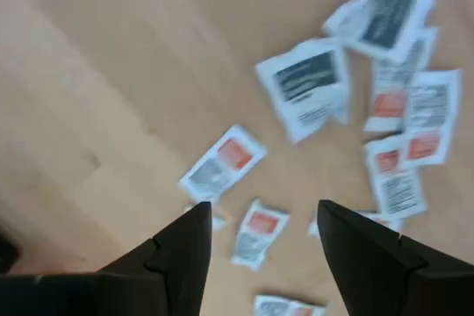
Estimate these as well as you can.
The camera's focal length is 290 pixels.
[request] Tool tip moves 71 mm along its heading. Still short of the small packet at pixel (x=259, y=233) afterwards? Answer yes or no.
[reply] yes
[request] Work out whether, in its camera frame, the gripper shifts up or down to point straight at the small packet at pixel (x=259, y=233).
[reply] down
